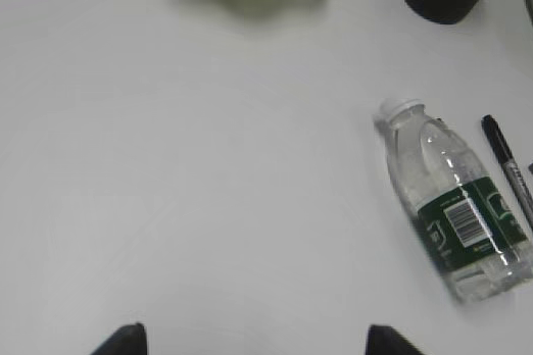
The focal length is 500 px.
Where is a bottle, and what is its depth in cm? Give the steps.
Pixel: (481, 250)
Edges: (387, 99), (505, 290)
Span in pixels = √((505 - 387)² + (290 - 99)²) = 225 px
Actual span ≈ 17.3 cm
Distance from the camera = focal length · actual span / span in pixels = 500 · 17.3 / 225 = 38.4 cm
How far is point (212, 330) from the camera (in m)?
0.34
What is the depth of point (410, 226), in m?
0.41
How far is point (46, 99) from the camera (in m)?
0.38
